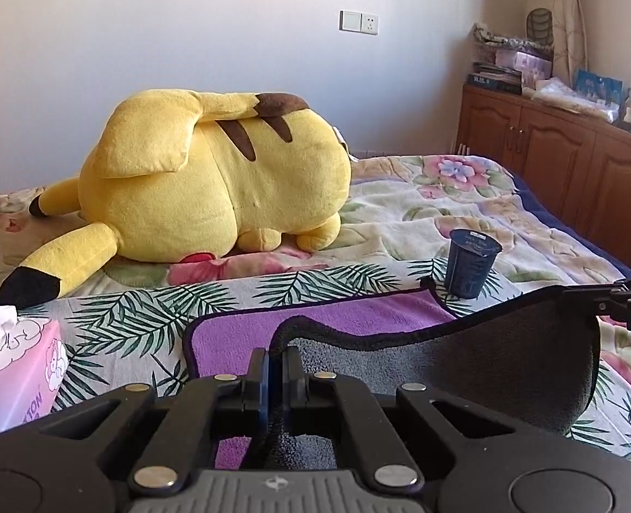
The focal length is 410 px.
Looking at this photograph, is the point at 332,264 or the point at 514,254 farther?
the point at 514,254

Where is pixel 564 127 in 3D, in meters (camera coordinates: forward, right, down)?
(1.274, 0.951, -0.482)

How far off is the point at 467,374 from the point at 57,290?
1.317 ft

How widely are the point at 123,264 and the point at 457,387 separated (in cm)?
42.9

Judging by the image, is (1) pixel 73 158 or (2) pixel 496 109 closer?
(1) pixel 73 158

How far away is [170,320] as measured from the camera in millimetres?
380

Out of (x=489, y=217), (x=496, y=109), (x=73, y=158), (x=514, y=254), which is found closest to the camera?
(x=514, y=254)

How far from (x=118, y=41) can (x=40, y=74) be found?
317 millimetres

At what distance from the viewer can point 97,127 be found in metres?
1.30

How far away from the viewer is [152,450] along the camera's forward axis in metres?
0.06

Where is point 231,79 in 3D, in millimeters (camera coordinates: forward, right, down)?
(1413, -307, -669)

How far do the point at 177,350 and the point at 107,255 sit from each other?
0.18 meters

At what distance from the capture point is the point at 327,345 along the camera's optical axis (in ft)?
0.60

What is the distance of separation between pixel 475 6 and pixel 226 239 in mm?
1820

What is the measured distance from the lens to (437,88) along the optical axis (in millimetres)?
1725

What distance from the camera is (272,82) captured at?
58.11 inches

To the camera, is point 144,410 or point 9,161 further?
point 9,161

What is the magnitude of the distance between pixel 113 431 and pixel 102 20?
1.54m

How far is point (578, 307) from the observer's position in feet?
0.74

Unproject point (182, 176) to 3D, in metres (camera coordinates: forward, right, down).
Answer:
(0.478, -0.163, -0.100)

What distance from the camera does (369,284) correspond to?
48.4 cm

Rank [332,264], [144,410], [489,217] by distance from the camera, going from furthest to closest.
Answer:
[489,217], [332,264], [144,410]

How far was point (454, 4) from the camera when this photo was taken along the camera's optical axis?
1.55 metres
